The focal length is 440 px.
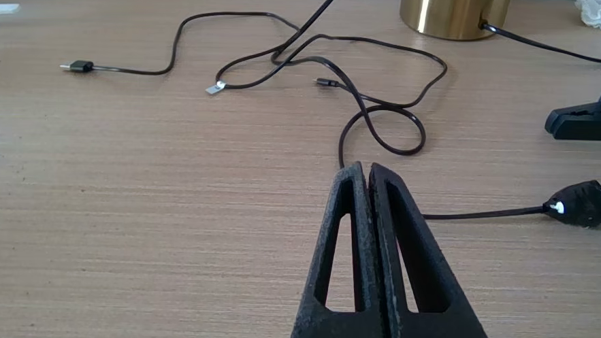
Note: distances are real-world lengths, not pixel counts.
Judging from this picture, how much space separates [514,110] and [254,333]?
1.011ft

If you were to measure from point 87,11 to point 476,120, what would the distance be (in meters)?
0.45

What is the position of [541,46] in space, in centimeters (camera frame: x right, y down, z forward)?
(26.3, -13.4, 46.7)

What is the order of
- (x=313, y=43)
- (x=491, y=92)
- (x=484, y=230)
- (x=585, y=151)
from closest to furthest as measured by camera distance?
(x=484, y=230), (x=585, y=151), (x=491, y=92), (x=313, y=43)

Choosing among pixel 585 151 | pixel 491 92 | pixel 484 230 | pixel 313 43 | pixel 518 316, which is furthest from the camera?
pixel 313 43

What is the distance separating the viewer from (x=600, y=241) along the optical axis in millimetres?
291

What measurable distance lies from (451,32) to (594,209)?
0.27 metres

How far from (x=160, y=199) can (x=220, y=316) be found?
0.355 feet

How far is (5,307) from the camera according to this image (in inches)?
10.47

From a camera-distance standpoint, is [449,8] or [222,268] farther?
[449,8]

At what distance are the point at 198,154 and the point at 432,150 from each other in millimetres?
191

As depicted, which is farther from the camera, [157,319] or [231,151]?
[231,151]

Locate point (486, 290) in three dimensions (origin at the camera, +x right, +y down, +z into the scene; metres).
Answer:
(0.118, 0.077, 0.266)

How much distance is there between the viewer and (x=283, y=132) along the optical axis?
0.38 meters

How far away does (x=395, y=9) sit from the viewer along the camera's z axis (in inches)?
21.29

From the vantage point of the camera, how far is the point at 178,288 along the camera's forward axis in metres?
0.27

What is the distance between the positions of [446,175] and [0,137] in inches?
14.41

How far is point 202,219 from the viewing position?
31.2cm

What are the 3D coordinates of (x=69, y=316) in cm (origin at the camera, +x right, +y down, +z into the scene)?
(-13.5, 8.7, 26.0)

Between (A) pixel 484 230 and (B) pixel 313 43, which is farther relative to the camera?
(B) pixel 313 43

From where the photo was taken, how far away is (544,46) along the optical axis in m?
0.47

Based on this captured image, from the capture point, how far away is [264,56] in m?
0.47

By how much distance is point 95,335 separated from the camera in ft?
0.82
